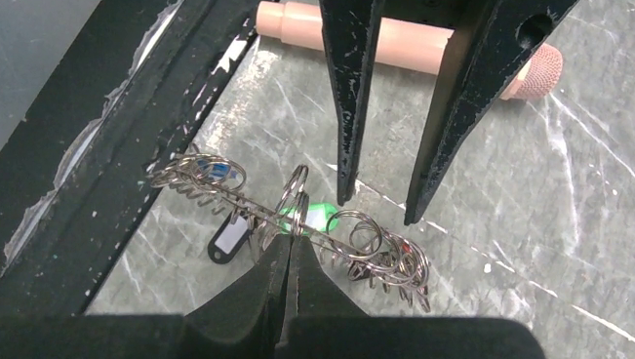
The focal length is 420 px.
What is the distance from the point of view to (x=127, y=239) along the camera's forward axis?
0.319m

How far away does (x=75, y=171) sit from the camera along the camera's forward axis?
0.319m

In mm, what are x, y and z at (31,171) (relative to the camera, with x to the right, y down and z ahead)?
(-218, -6, 315)

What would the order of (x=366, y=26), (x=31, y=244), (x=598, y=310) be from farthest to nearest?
(x=598, y=310) > (x=31, y=244) > (x=366, y=26)

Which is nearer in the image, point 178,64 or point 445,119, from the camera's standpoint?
point 445,119

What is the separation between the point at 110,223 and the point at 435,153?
0.268 m

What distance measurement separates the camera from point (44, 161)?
317 millimetres

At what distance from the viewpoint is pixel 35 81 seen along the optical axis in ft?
1.066

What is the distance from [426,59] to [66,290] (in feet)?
1.061

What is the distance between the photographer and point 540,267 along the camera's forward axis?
343mm

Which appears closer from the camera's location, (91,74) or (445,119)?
(445,119)

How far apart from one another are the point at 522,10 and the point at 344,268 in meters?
0.248

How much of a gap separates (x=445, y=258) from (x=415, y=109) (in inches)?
4.82

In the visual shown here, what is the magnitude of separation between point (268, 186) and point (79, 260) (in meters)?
0.154

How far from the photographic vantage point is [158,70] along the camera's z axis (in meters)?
0.336

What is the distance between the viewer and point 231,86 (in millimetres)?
342

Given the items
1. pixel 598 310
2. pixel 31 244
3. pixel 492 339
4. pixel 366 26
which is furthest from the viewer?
pixel 598 310

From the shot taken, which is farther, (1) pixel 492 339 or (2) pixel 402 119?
(2) pixel 402 119

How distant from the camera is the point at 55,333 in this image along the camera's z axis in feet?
0.104

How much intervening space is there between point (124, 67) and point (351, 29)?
0.268 metres

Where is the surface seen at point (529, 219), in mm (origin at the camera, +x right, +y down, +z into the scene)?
(173, 32, 347)

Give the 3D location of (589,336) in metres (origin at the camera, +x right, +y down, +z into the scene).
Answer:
(0.219, 0.126, 0.339)

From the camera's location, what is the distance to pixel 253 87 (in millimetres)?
343
